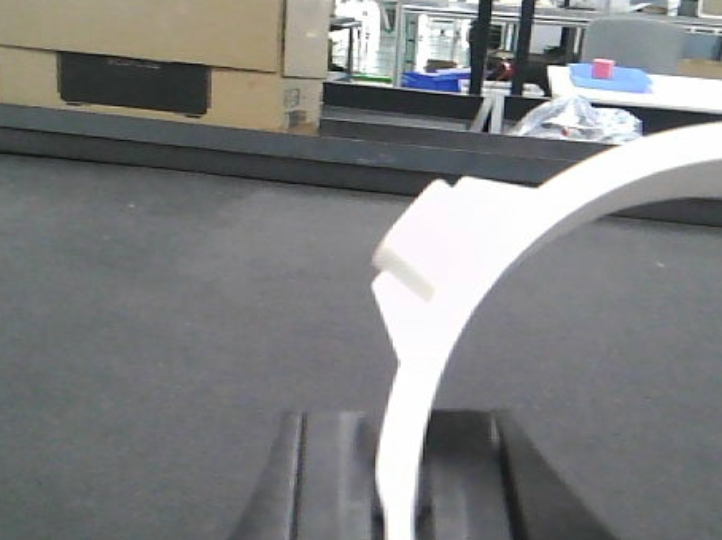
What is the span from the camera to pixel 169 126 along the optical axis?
3.896 ft

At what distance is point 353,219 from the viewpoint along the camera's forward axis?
41.56 inches

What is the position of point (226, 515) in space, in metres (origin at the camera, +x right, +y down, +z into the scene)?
(-0.090, 0.165, 0.537)

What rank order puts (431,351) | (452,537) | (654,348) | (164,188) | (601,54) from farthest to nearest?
(601,54), (164,188), (654,348), (431,351), (452,537)

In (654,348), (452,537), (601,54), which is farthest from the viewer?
(601,54)

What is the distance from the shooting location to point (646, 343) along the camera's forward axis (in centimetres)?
76.8

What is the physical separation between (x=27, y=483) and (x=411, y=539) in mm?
518

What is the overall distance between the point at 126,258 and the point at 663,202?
0.695 meters

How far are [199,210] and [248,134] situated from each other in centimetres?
16.6

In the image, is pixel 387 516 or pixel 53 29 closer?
pixel 387 516

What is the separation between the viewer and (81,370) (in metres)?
0.696

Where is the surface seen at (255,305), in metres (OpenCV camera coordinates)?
(-0.110, 0.037, 0.820)

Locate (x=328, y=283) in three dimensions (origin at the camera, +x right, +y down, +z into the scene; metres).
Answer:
(-0.037, 0.015, 0.877)

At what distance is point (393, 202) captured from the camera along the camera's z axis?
3.690 ft

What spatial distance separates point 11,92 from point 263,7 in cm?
42.9

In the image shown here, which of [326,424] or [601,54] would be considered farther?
[601,54]

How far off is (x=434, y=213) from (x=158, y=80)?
1137mm

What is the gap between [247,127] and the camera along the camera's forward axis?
3.916 ft

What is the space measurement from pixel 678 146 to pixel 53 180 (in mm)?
1155

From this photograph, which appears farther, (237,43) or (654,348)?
(237,43)

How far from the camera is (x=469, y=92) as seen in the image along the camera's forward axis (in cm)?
205.0

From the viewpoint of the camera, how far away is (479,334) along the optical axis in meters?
0.775

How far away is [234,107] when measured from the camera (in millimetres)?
1188
